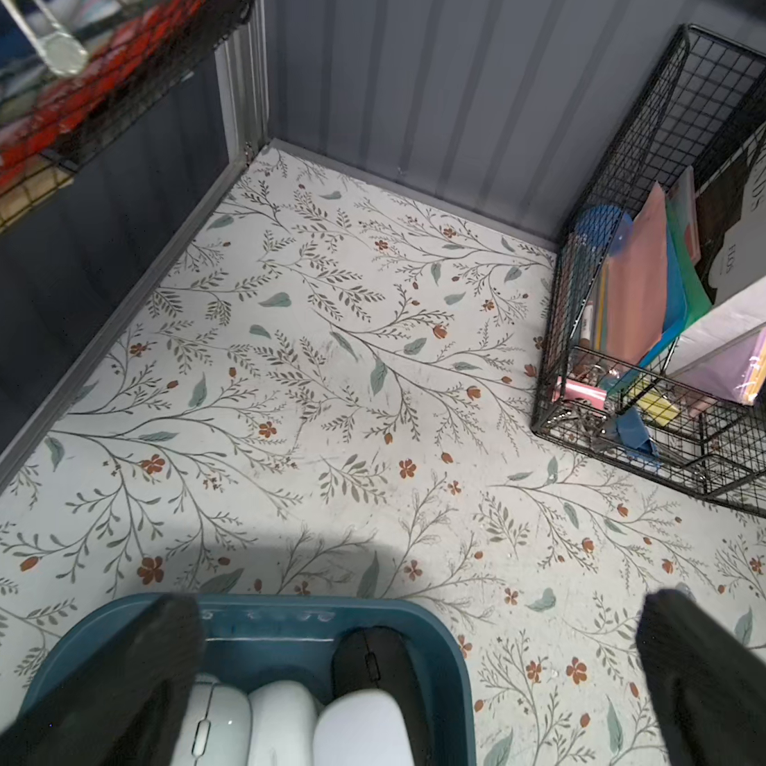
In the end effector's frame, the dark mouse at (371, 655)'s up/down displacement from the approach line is 229 millimeters down.
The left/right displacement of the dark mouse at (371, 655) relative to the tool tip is 27 millimeters left.
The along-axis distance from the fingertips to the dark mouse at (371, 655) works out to 132 millimeters.
